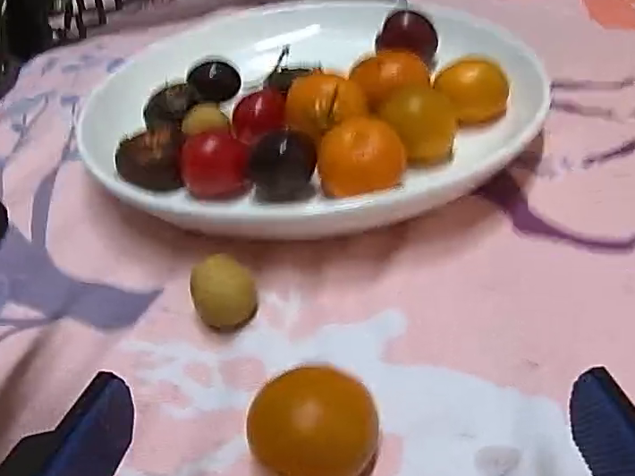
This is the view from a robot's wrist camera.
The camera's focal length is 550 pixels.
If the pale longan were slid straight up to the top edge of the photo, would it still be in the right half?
No
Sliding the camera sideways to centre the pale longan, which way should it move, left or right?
Left
